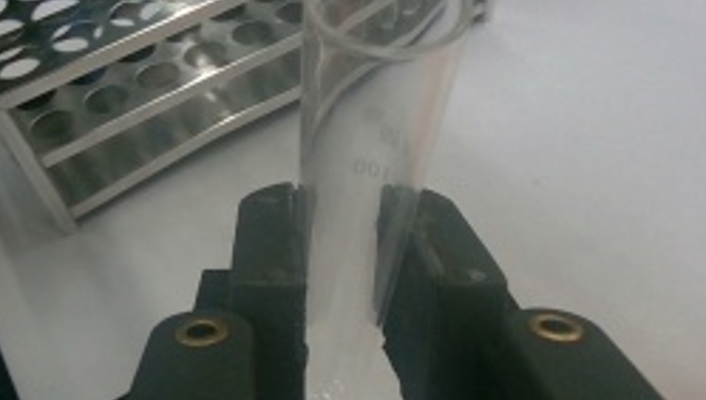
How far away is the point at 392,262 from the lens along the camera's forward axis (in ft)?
0.289

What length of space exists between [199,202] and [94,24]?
0.082m

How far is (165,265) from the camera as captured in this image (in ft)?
0.788

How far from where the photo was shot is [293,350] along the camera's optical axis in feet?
0.260

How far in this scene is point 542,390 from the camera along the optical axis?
0.214ft

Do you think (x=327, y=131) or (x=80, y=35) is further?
(x=80, y=35)

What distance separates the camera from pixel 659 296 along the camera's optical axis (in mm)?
222

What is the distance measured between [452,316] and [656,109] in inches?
9.68

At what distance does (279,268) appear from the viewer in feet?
0.266

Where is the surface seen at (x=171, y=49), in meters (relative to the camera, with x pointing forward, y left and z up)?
(0.261, 0.078, 0.064)

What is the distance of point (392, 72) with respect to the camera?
6.6cm

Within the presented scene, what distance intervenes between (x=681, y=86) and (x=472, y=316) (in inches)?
10.34

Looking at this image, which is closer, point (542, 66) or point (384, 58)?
point (384, 58)

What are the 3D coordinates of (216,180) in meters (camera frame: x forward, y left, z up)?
(0.272, 0.061, 0.009)

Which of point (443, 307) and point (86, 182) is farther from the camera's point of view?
point (86, 182)

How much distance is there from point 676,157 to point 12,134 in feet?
0.857

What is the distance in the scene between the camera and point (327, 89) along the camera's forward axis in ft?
0.228

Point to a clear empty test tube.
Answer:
(370, 146)
